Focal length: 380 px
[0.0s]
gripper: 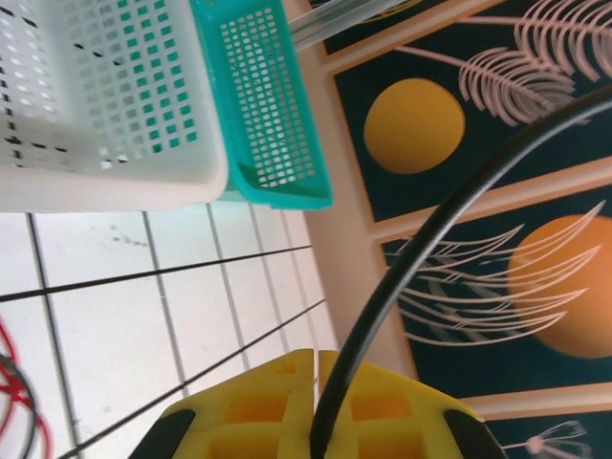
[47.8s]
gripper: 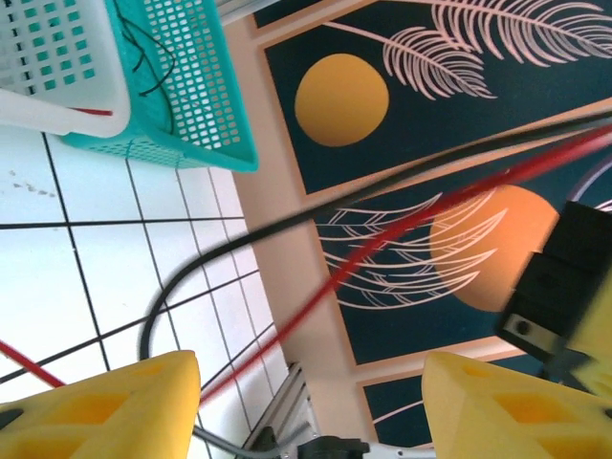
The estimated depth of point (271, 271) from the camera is 30 inches.
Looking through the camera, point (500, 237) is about 27 inches away.
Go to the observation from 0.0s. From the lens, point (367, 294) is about 29 inches away.
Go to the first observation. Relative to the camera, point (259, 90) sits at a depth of 21 inches.
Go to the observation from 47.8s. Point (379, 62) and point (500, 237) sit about 16 inches from each other.
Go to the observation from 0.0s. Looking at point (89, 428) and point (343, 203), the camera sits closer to point (89, 428).
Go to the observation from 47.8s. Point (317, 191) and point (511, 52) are 17 inches apart.
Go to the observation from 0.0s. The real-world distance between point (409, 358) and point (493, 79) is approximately 21 inches.
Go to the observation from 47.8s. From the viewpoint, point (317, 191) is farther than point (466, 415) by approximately 27 inches.
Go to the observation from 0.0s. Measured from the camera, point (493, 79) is 26 inches away.
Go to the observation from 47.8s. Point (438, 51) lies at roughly 27 inches from the camera.
